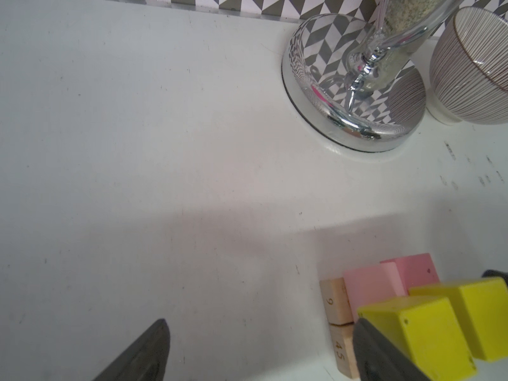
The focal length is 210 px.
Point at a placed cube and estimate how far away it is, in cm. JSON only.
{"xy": [374, 284], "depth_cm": 12.4}
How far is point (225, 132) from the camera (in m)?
0.175
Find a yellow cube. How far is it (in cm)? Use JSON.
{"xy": [416, 322], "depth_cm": 9.1}
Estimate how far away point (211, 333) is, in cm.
12.3
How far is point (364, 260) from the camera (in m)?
0.161
